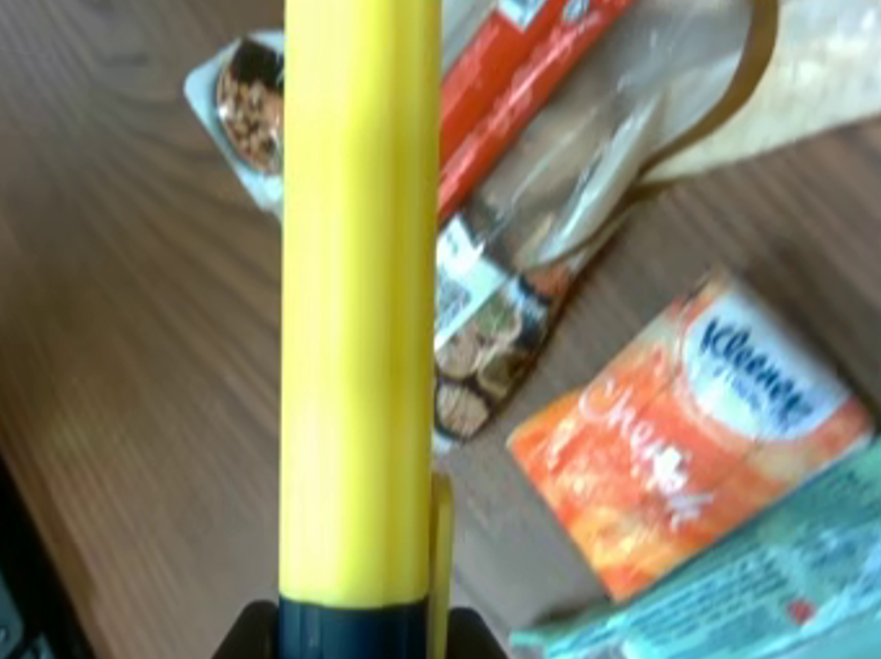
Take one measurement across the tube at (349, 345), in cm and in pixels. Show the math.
Real span ≈ 1.3 cm
Edges: (282, 344), (430, 347)
Span in pixels = √((430 - 282)² + (347 - 344)²) = 148 px
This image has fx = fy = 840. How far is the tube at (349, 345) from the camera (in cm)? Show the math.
Depth = focal length · real span / span in pixels = 840 · 1.3 / 148 = 7.4 cm
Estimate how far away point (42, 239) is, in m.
0.395
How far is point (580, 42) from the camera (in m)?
0.204
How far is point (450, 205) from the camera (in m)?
0.227
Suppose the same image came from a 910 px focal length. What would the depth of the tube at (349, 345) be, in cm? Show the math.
Depth = focal length · real span / span in pixels = 910 · 1.3 / 148 = 8.0 cm
